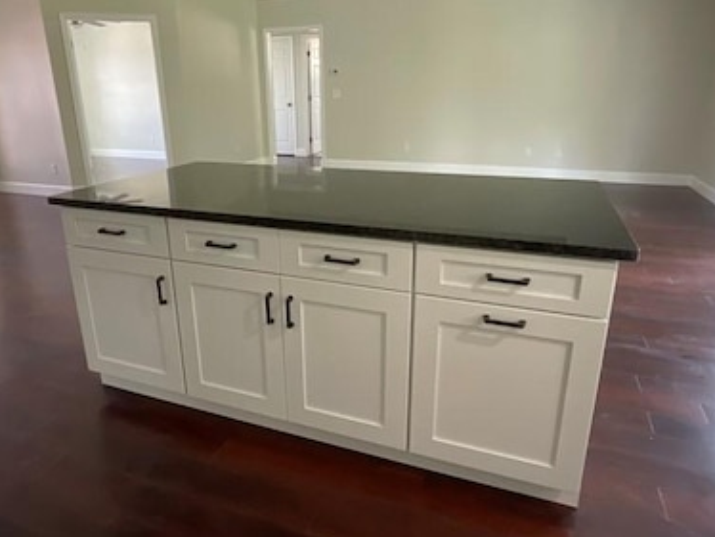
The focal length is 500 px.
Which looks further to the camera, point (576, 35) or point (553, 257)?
point (576, 35)

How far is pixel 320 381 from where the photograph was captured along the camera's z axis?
1.79 metres

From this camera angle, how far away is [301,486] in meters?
1.76

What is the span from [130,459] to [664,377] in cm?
234

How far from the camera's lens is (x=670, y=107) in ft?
20.7

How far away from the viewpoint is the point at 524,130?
6.82 metres

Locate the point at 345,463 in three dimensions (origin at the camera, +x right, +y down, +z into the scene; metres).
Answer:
(-0.05, 0.71, 1.87)

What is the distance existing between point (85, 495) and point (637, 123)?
707cm

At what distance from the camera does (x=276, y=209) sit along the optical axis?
1669mm

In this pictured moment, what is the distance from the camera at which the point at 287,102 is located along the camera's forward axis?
890 cm

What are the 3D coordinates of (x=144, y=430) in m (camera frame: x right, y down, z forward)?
(-0.87, 0.65, 2.01)

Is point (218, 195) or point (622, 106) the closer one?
point (218, 195)

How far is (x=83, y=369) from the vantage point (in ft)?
7.89

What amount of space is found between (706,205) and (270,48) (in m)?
6.21

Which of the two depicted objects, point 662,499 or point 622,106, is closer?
point 662,499

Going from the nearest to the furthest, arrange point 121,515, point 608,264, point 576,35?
point 608,264, point 121,515, point 576,35

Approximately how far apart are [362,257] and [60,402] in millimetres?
1590

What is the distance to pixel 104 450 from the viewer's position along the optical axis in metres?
1.91

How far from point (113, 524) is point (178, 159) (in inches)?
195

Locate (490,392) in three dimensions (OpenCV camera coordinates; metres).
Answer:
(0.41, 0.38, 1.59)

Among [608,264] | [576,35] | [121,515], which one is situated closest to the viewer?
[608,264]

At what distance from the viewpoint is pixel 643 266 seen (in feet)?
12.4

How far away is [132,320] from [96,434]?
0.47m
